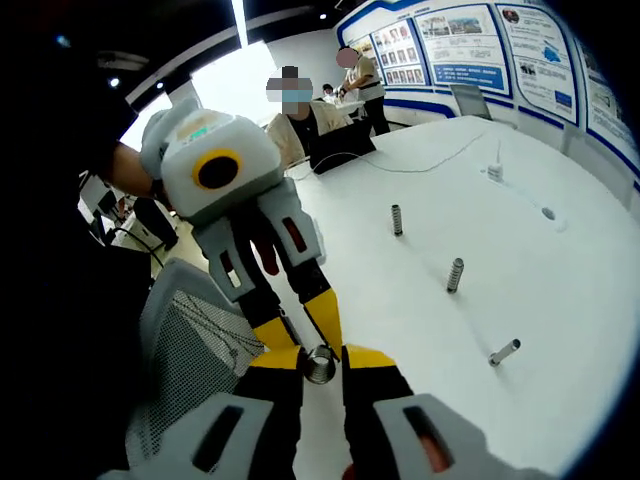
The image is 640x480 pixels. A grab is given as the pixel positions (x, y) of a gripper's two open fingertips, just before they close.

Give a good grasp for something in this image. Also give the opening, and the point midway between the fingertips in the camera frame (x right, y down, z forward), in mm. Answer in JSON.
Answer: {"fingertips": [[442, 281], [465, 273]], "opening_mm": 36, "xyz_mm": [164, 38, 227]}

